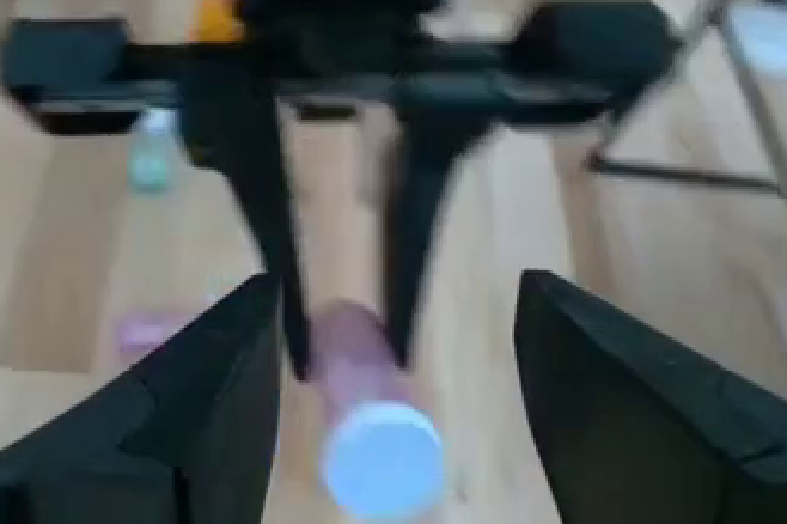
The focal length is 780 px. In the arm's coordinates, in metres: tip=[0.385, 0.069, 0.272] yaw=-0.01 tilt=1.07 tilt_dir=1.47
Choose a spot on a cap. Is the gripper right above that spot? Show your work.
Cap: pixel (383, 460)
Spot straight below the gripper: (322, 476)
Gap right in the picture ≈ 0.013 m
Gap up in the picture ≈ 0.003 m
Picture right, in the arm's axes = (cos(yaw), sin(yaw)) = (cos(-0.01), sin(-0.01)) = (1.000, -0.010)
Picture up, in the arm's axes = (-sin(yaw), cos(yaw)) = (0.010, 1.000)
Move = gap right × picture right + gap up × picture up = 0.013 × (1.000, -0.010) + 0.003 × (0.010, 1.000) = (0.013, 0.003) m
Target = tip + move = (0.385, 0.069) + (0.013, 0.003) = (0.398, 0.072) m
Length of the move = √(0.013² + 0.003²) = 0.013 m
Lined up (within 0.02 m)? 0.013 < 0.02, so yes
